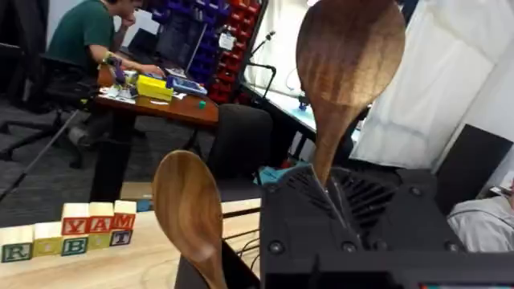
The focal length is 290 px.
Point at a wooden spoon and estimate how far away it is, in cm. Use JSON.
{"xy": [186, 196], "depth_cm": 26.0}
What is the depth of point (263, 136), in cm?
167.7
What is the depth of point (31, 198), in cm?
170.7
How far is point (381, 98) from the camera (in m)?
1.545
